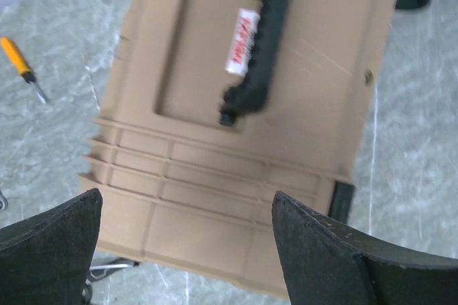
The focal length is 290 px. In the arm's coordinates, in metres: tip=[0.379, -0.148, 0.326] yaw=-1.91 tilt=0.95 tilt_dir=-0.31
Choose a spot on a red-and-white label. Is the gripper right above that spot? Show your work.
Red-and-white label: pixel (240, 41)
Spot straight below the gripper: (195, 188)
Offset right in the image ≈ 0.039 m
Offset up in the image ≈ 0.133 m
Image right, in the arm's axes = (cos(yaw), sin(yaw)) = (cos(-1.91), sin(-1.91)) = (-0.333, -0.943)
Image up, in the arm's axes = (-sin(yaw), cos(yaw)) = (0.943, -0.333)
Move = offset right · image right + offset up · image up = 0.039 · (-0.333, -0.943) + 0.133 · (0.943, -0.333) = (0.112, -0.081) m
Target = tip + move = (0.379, -0.148) + (0.112, -0.081) = (0.491, -0.229) m
Length of the move = √(0.112² + (-0.081)²) = 0.138 m
Lined up (within 0.02 m)? 0.138 ≥ 0.02, so no
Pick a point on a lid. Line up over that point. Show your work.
Lid: pixel (216, 187)
Spot straight below the gripper: (195, 188)
Offset right in the image ≈ 0.018 m
Offset up in the image ≈ 0.002 m
Image right, in the arm's axes = (cos(yaw), sin(yaw)) = (cos(-1.91), sin(-1.91)) = (-0.333, -0.943)
Image up, in the arm's axes = (-sin(yaw), cos(yaw)) = (0.943, -0.333)
Move = offset right · image right + offset up · image up = 0.018 · (-0.333, -0.943) + 0.002 · (0.943, -0.333) = (-0.004, -0.018) m
Target = tip + move = (0.379, -0.148) + (-0.004, -0.018) = (0.375, -0.166) m
Length of the move = √((-0.004)² + (-0.018)²) = 0.018 m
Lined up before the move (within 0.02 m)? 0.018 < 0.02, so yes
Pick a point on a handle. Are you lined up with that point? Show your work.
Handle: pixel (251, 70)
Spot straight below the gripper: (195, 188)
Offset right in the image ≈ 0.040 m
Offset up in the image ≈ 0.084 m
Image right, in the arm's axes = (cos(yaw), sin(yaw)) = (cos(-1.91), sin(-1.91)) = (-0.333, -0.943)
Image up, in the arm's axes = (-sin(yaw), cos(yaw)) = (0.943, -0.333)
Move = offset right · image right + offset up · image up = 0.040 · (-0.333, -0.943) + 0.084 · (0.943, -0.333) = (0.066, -0.066) m
Target = tip + move = (0.379, -0.148) + (0.066, -0.066) = (0.445, -0.214) m
Length of the move = √(0.066² + (-0.066)²) = 0.093 m
Lined up (within 0.02 m)? 0.093 ≥ 0.02, so no
